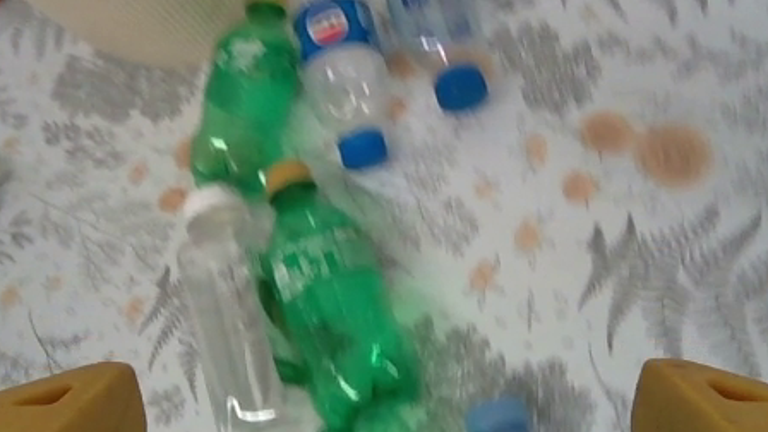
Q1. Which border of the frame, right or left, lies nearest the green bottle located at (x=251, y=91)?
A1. left

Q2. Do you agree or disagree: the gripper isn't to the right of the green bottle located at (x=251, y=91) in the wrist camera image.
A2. disagree

